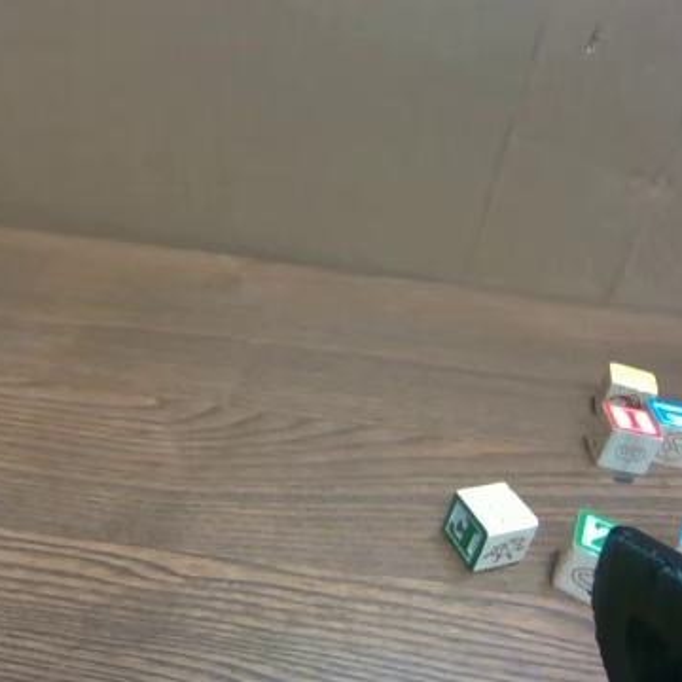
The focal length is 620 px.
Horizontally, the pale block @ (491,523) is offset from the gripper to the right.
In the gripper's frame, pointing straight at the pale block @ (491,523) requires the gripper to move down.
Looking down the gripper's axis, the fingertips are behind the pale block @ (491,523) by 16 centimeters.
